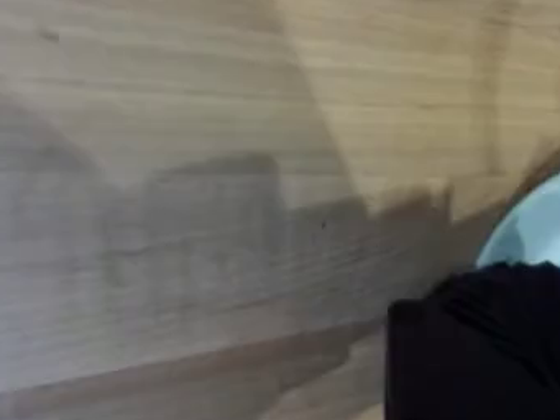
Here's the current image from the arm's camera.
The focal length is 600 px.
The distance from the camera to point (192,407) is 6.0 inches.
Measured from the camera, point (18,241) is 4.6 inches away.
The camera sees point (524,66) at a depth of 6.8 inches.
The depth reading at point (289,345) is 6.4 inches.
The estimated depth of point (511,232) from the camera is 7.3 inches.
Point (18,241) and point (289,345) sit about 2.9 inches from each other.
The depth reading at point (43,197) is 4.6 inches.
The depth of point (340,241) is 6.3 inches.
